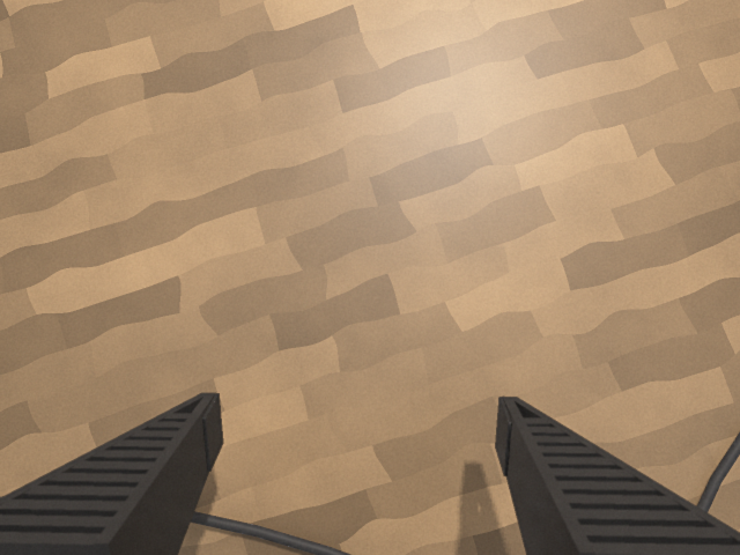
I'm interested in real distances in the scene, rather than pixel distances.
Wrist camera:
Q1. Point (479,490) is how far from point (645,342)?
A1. 3.1 in

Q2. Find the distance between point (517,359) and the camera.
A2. 8.1 in

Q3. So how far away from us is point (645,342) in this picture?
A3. 8.1 in

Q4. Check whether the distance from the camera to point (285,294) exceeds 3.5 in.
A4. yes

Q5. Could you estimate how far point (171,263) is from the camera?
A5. 8.3 in

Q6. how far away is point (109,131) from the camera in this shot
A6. 8.6 in

